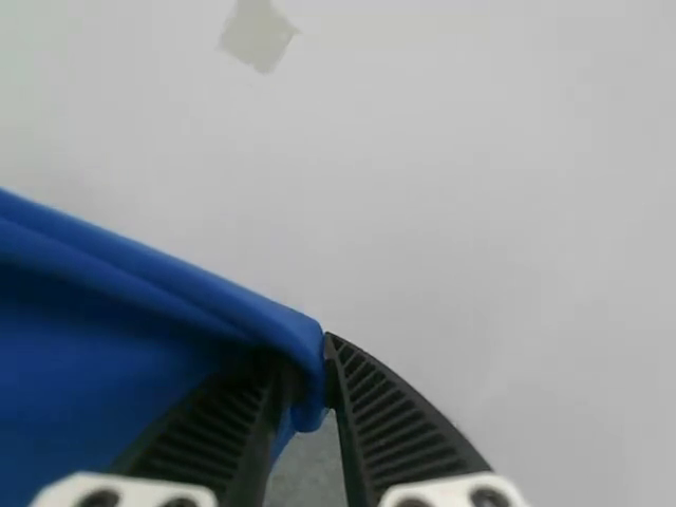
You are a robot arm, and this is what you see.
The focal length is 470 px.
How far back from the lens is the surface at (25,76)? ~0.391 m.
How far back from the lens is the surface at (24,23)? ~0.387 m.
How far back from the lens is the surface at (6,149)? ~0.403 m.
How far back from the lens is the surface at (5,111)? ~0.394 m.
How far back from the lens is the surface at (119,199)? ~0.409 m.
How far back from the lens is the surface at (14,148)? ~0.404 m.
